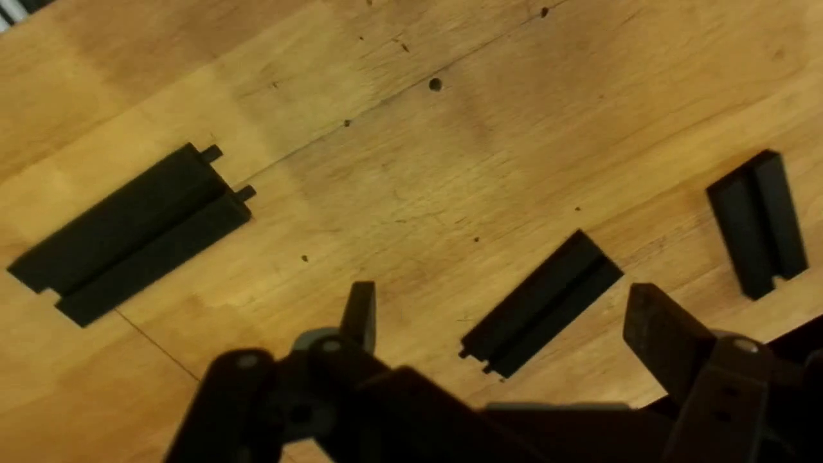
Which direction, as seen by the camera, would carry the grooved black bar located at <750, 197> toward the matte-black rectangular bar located at <215, 220> rather than away from it: right or left?
left
If this photo were mirrored left-to-right, would the grooved black bar located at <750, 197> appear on the left or right of the matte-black rectangular bar located at <215, 220>?
left
